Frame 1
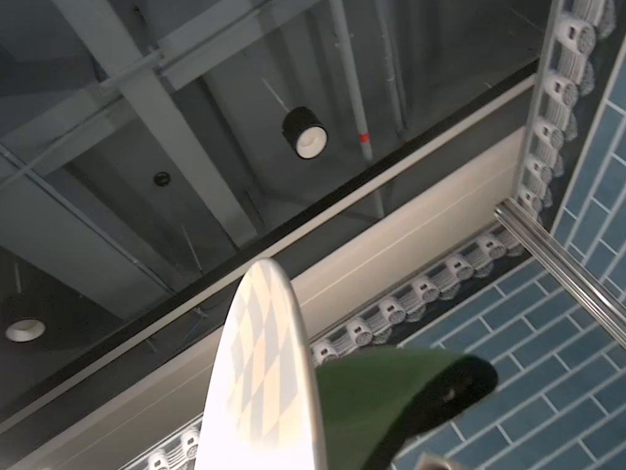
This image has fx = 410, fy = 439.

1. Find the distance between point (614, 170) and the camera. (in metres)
0.571m
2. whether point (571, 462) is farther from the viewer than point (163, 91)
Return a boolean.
false
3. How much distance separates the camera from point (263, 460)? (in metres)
0.148m
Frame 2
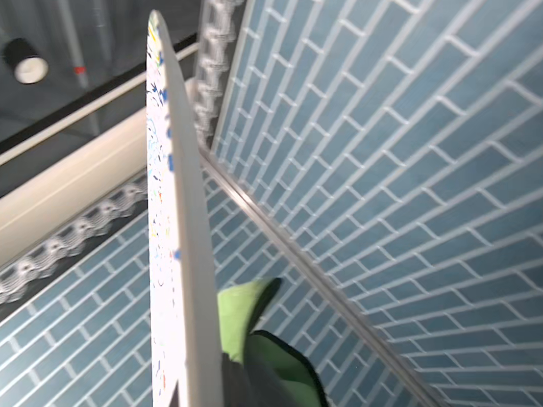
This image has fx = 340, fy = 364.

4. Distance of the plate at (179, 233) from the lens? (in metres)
0.080m
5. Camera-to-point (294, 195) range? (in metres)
0.830m
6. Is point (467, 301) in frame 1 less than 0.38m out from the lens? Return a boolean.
false
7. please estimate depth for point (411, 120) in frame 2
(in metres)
0.548m
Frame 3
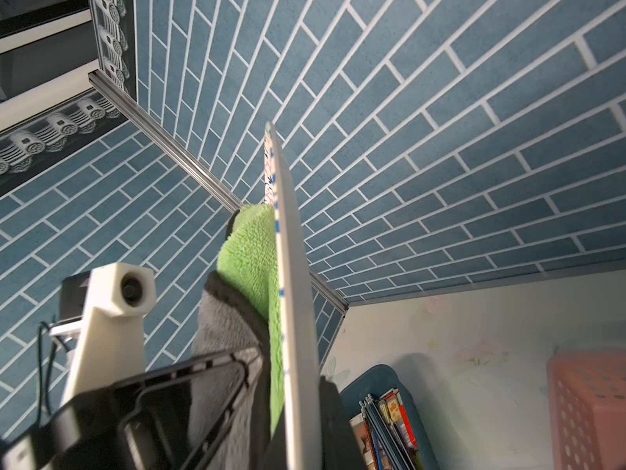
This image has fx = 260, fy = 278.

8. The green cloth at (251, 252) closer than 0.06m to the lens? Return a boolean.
false
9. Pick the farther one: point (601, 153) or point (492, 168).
point (492, 168)
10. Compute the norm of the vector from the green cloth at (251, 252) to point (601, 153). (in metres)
0.443m
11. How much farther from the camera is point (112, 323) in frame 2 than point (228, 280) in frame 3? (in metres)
0.607m
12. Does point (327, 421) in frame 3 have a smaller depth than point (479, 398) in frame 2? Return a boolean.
true
